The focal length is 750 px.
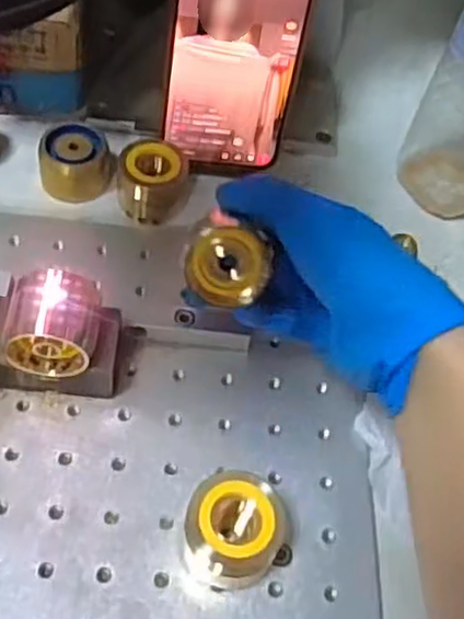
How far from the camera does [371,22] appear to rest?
0.590 m

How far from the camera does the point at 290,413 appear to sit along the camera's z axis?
387 mm

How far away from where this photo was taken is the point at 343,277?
0.316m

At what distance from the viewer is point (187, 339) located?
15.71 inches

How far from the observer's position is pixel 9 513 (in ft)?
1.121

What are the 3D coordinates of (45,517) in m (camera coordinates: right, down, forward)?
(-0.084, 0.093, 0.342)

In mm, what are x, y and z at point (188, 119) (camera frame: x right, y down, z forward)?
(-26, -115, 449)

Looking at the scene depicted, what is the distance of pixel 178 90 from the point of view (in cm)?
43.4

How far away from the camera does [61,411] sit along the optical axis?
37.0 cm

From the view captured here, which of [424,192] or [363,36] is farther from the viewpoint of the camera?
[363,36]

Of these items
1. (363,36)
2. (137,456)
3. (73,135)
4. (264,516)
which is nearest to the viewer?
(264,516)

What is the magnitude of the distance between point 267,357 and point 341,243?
0.104m

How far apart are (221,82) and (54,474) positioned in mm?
236

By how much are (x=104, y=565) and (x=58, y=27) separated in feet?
0.981

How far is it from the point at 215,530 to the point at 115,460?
0.221ft

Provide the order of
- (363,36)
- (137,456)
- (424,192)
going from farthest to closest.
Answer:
(363,36) > (424,192) > (137,456)

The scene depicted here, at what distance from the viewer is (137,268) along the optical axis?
424 mm

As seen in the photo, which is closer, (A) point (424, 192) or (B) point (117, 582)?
(B) point (117, 582)

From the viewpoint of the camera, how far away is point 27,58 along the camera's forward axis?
0.449m

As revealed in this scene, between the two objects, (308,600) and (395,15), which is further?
(395,15)

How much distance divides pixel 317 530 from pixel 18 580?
13.5 centimetres

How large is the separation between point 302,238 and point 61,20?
0.724 feet

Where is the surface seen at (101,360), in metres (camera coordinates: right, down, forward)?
(-0.062, 0.024, 0.356)
